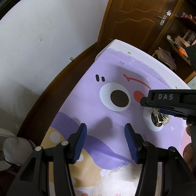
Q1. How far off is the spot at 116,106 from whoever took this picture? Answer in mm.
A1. ~174 mm

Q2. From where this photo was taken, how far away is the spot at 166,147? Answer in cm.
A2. ~14.3 cm

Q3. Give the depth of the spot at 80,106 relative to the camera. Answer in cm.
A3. ~16.1 cm

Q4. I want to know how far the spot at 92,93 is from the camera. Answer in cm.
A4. ~17.8 cm

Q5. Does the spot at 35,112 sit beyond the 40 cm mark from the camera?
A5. Yes

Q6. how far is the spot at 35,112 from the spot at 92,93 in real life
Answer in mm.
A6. ~855 mm

